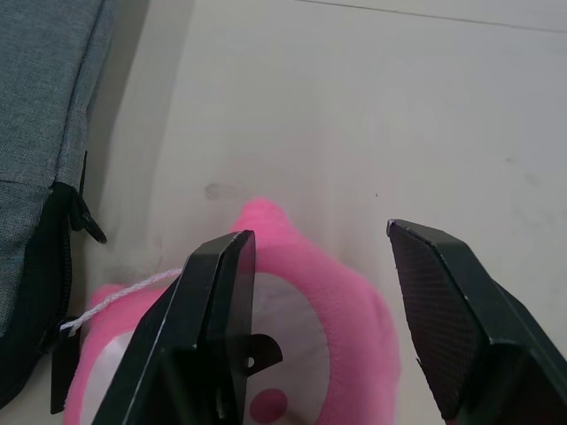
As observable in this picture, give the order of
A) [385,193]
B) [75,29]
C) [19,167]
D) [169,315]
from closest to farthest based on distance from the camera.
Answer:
[169,315], [19,167], [75,29], [385,193]

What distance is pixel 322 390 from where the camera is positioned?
9.6 cm

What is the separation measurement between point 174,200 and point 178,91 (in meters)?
0.067

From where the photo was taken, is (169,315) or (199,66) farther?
(199,66)

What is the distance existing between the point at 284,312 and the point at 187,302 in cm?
4.6

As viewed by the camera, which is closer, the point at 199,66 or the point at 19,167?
the point at 19,167

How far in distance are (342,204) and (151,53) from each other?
0.455ft

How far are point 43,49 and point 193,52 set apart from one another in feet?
0.264

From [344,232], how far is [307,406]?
0.311ft

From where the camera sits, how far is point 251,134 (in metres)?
0.185

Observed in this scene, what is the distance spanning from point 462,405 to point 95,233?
136mm

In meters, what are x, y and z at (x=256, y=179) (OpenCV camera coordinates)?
(-0.014, -0.016, 0.173)

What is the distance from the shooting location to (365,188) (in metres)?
0.191

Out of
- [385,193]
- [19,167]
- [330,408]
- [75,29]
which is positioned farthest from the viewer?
[385,193]

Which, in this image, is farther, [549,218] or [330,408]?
[549,218]

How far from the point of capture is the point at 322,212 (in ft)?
0.574

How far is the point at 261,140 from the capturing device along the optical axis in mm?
184

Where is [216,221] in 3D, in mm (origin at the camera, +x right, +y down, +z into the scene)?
(-31, 5, 159)

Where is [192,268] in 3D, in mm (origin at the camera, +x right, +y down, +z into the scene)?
(-19, 12, 71)

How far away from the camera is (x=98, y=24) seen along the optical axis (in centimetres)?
15.9

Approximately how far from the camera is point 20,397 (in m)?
0.121

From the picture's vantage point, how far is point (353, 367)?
0.099 m

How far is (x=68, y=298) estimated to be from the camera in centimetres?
12.7
